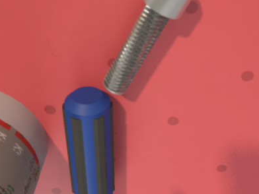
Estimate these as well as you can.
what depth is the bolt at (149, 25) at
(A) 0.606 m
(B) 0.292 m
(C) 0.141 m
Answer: (C) 0.141 m
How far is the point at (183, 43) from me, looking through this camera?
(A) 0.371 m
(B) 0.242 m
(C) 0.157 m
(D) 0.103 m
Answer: (C) 0.157 m
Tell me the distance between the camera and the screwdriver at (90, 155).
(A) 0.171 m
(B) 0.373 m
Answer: (A) 0.171 m
